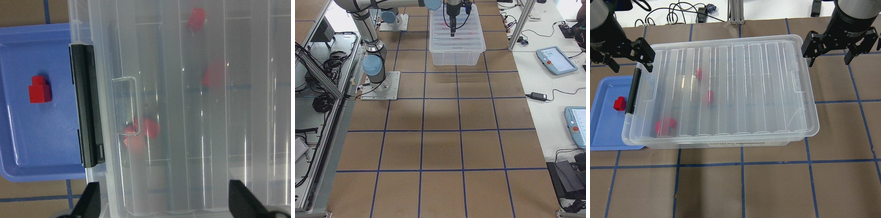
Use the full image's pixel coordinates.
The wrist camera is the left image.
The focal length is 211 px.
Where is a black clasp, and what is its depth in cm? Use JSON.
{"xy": [86, 104], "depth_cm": 28.4}
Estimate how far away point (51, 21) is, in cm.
42.9
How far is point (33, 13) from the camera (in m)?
0.427
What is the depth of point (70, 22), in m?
0.274
